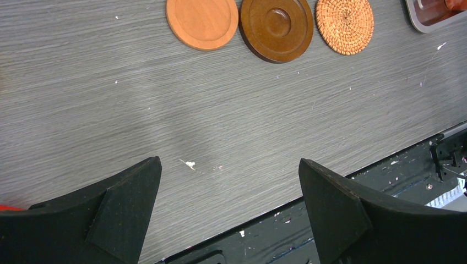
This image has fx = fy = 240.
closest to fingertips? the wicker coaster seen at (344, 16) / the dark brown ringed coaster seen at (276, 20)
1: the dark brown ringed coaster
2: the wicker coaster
1
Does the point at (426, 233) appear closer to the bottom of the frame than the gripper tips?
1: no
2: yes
2
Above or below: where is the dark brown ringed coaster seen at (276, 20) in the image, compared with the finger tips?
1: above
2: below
1
